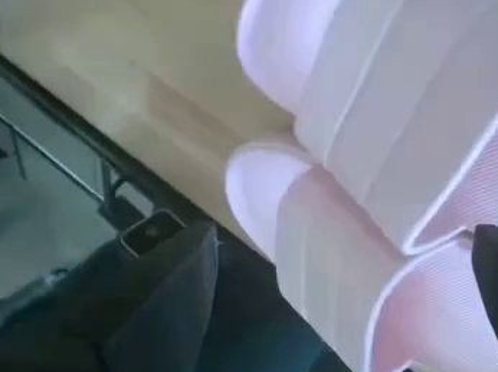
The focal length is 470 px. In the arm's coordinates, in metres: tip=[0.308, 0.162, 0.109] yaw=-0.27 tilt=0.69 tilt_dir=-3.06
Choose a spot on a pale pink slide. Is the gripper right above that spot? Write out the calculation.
Pale pink slide: pixel (485, 108)
Where the gripper would land: (446, 154)
Error right in the picture ~ 0.008 m
Error up in the picture ~ 0.017 m
Picture right, in the arm's axes = (cos(yaw), sin(yaw)) = (cos(-0.27), sin(-0.27)) = (0.964, -0.267)
Picture up, in the arm's axes = (-sin(yaw), cos(yaw)) = (0.267, 0.964)
Move = error right * picture right + error up * picture up = 0.008 * (0.964, -0.267) + 0.017 * (0.267, 0.964) = (0.012, 0.014) m
Target = tip + move = (0.308, 0.162) + (0.012, 0.014) = (0.320, 0.176) m
Length of the move = sqrt(0.012**2 + 0.014**2) = 0.018 m
Lined up (within 0.02 m)? 0.018 < 0.02, so yes
